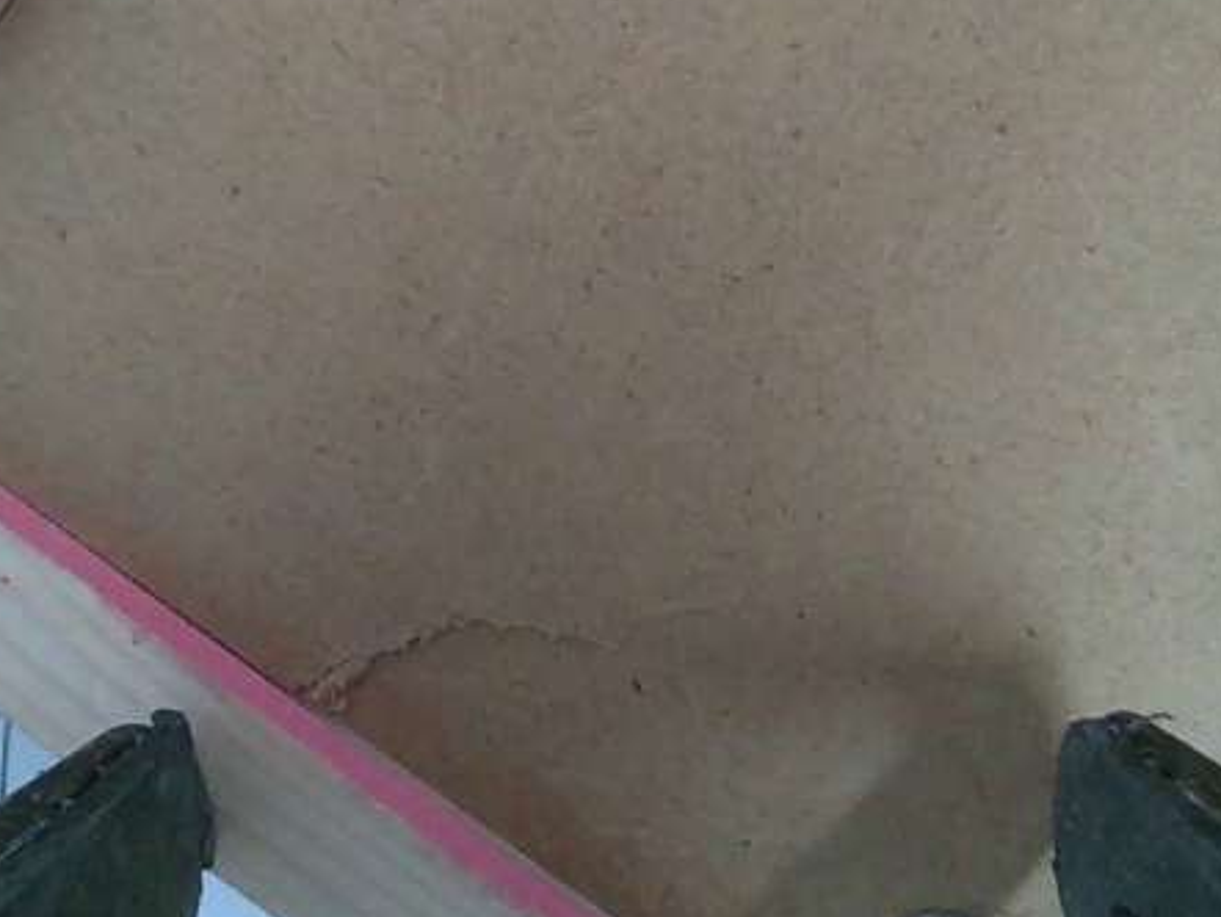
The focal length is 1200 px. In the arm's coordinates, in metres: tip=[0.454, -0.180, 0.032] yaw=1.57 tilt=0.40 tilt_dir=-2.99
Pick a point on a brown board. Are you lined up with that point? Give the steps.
Brown board: at (819, 227)
Spot straight below the gripper: (629, 752)
Offset right in the image: about 0.017 m
Offset up in the image: about 0.044 m
Image right, in the arm's axes = (cos(yaw), sin(yaw)) = (cos(1.57), sin(1.57)) = (0.001, 1.000)
Image up, in the arm's axes = (-sin(yaw), cos(yaw)) = (-1.000, 0.001)
Move = offset right * image right + offset up * image up = 0.017 * (0.001, 1.000) + 0.044 * (-1.000, 0.001) = (-0.044, 0.017) m
Goal = tip + move = (0.454, -0.180) + (-0.044, 0.017) = (0.410, -0.163) m
Distance to move = sqrt((-0.044)^2 + 0.017^2) = 0.047 m
Lined up (within 0.02 m)? 0.047 >= 0.02, so no
